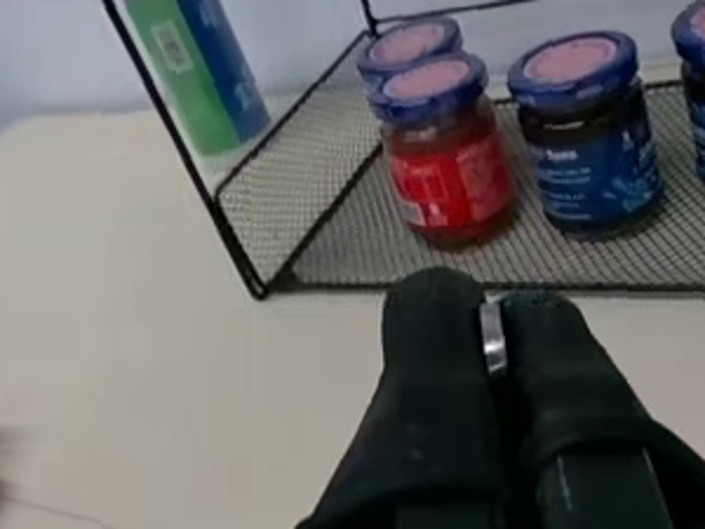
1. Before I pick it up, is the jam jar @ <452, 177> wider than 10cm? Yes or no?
No.
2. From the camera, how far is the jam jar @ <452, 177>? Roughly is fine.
The jam jar @ <452, 177> sits about 44cm away.
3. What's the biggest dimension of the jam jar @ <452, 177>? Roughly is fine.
It comes to about 9cm.
